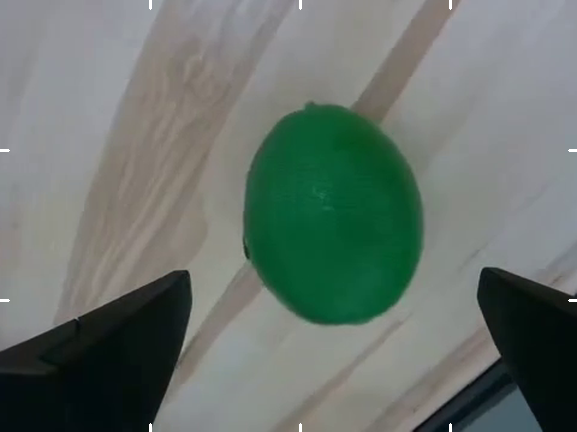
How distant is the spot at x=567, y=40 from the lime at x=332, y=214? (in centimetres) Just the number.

12.1

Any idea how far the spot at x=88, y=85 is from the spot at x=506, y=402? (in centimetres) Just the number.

28.2

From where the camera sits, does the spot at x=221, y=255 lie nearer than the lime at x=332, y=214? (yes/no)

no

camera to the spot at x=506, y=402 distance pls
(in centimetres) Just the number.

22.1

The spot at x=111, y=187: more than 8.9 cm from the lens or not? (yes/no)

yes

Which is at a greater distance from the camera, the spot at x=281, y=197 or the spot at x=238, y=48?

spot at x=238, y=48

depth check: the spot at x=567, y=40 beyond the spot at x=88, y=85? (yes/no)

no

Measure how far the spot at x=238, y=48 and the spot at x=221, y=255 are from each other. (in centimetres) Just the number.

10.4

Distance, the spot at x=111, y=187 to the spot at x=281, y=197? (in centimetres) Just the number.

11.7

